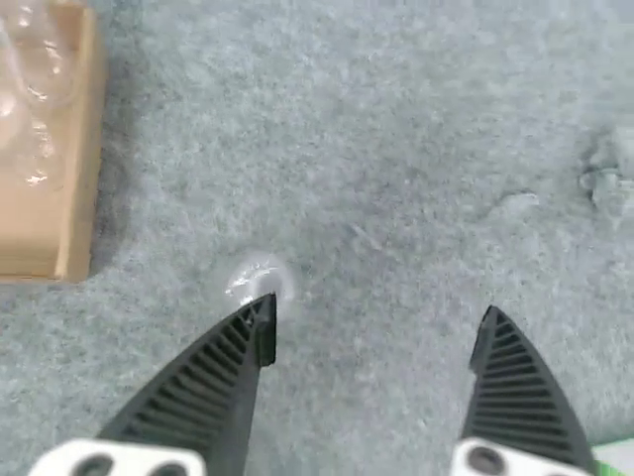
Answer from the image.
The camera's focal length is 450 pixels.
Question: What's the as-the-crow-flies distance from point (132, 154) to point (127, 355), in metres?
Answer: About 0.132m apart.

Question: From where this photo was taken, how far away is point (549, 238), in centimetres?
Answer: Estimated at 37.4cm.

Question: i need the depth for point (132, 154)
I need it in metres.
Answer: Maybe 0.301m.

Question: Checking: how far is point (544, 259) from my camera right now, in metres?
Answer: Around 0.371m.

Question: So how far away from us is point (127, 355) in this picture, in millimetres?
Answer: Roughly 284mm.

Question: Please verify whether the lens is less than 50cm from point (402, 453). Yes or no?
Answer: Yes.

